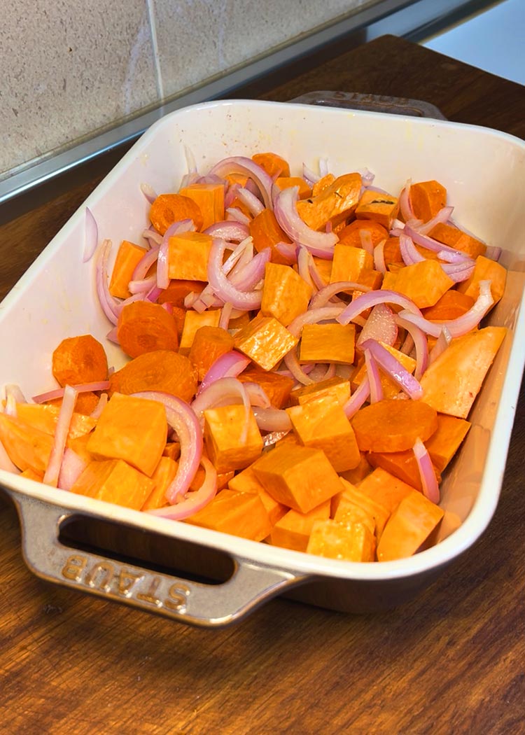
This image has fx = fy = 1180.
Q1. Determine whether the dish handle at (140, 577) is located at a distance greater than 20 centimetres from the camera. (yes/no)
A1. Yes.

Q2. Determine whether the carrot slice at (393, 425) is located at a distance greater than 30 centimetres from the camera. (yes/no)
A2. Yes.

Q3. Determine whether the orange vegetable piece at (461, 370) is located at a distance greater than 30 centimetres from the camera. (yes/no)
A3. Yes.

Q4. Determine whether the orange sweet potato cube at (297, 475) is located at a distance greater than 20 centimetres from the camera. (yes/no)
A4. Yes.

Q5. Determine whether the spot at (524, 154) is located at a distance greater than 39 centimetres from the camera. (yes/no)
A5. Yes.

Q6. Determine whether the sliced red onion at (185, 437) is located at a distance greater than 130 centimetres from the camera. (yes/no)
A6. No.

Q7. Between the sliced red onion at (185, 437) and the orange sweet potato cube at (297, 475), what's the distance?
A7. 6.2 centimetres.

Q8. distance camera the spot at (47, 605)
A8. 52.4 centimetres.

